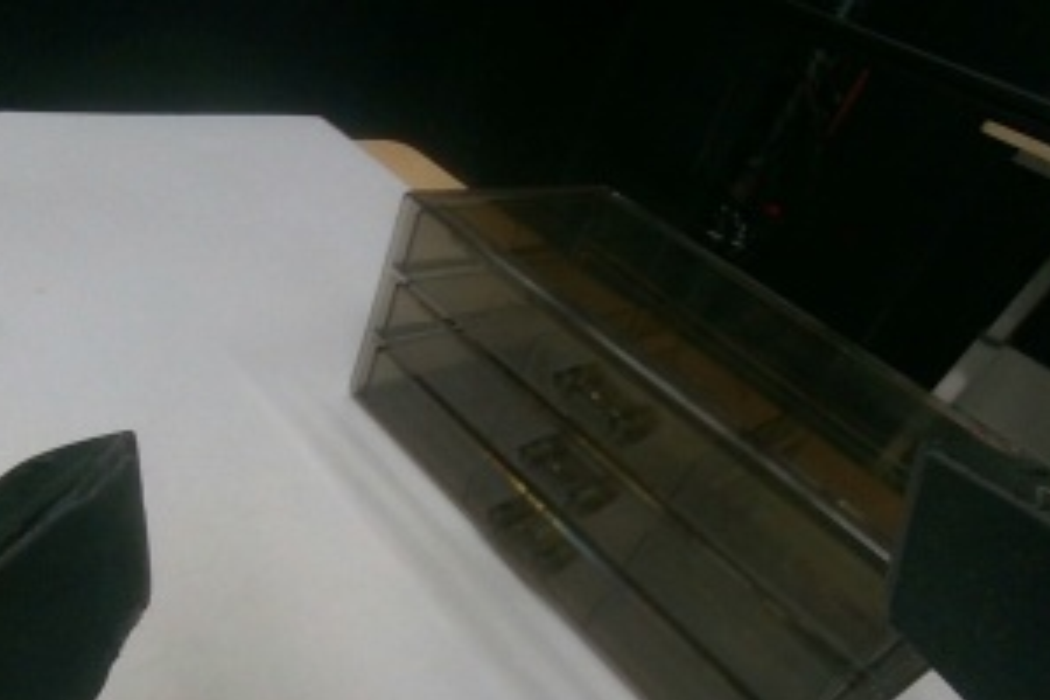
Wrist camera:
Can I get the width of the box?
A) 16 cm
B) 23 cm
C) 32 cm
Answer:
B
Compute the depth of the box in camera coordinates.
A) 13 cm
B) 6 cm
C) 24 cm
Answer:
C
